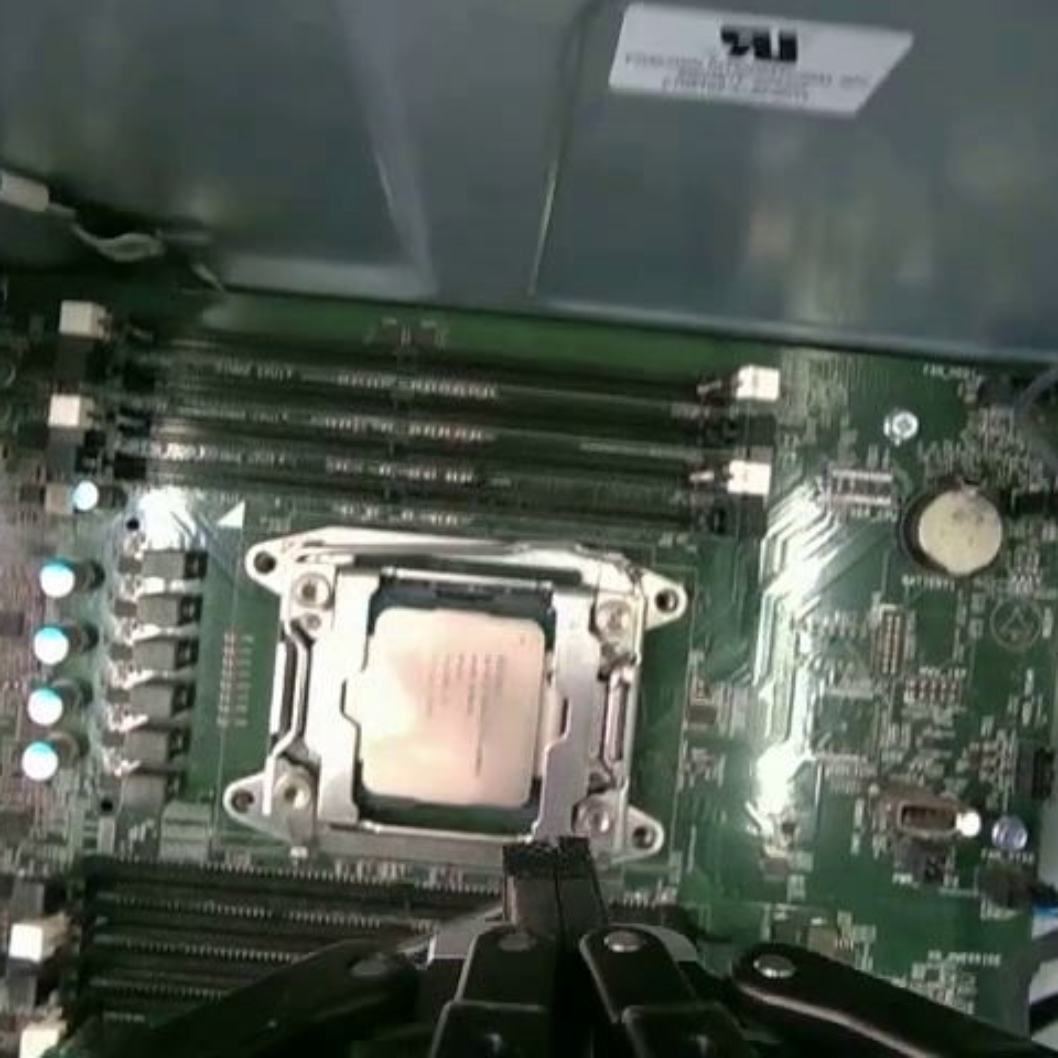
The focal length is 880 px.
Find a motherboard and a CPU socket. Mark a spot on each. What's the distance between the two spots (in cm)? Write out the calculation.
Motherboard: pixel (225, 616), depth ≈ 20.4 cm
CPU socket: pixel (455, 682), depth ≈ 19.6 cm
Difference in the image plane ≈ 5.6 cm
Depth difference = 20.4 - 19.6 = 0.8 cm
Total distance = √(difference in the image plane² + depth difference²) = √(5.6² + 0.8²) = 5.7 cm
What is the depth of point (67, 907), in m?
0.193
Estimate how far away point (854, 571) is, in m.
0.207
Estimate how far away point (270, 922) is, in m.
0.201
